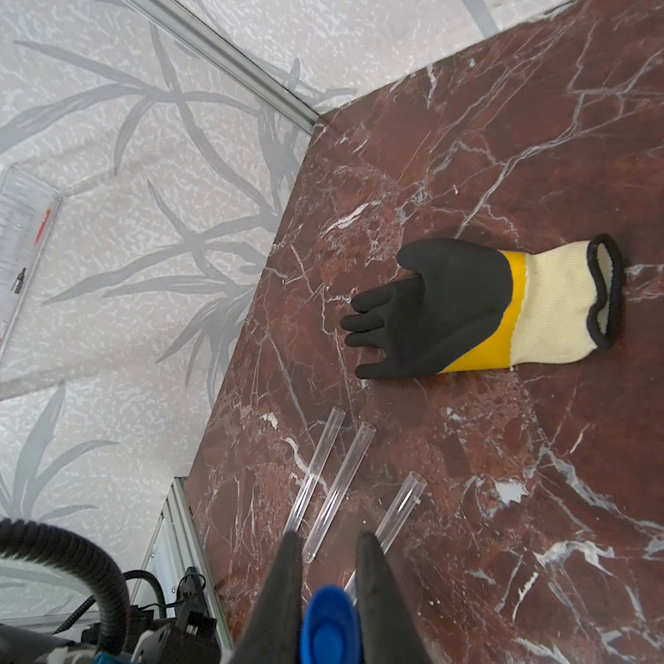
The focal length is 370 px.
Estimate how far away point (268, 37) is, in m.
0.569
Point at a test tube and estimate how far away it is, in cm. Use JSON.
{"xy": [336, 416], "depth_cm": 40.4}
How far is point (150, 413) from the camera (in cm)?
71.5
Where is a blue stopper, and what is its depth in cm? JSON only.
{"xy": [329, 642], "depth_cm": 7.6}
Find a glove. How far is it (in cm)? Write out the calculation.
Location: (491, 310)
Edges: (476, 245), (488, 368)
Size in the image = √((488 − 476)² + (368 − 245)²) = 124 px
Real size ≈ 9.3 cm
Distance from the camera = focal length × real size ÷ size in the image = 370 × 9.3 ÷ 124 = 27.8 cm
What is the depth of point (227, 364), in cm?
76.3
